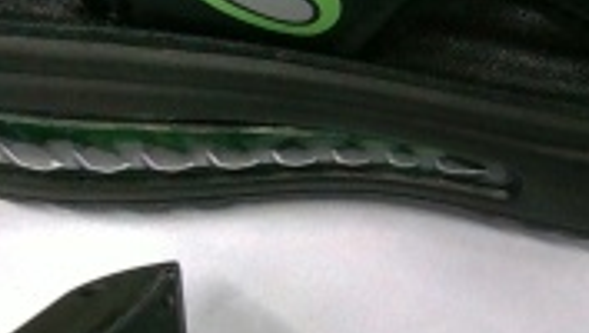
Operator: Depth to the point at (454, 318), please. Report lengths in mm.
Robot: 111 mm
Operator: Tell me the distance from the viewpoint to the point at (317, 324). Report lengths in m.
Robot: 0.116 m
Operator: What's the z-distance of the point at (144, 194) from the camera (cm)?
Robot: 11.9 cm
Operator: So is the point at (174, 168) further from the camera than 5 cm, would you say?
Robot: yes
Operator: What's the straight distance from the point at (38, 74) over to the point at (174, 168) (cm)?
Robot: 2.2 cm
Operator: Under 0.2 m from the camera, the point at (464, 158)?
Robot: yes
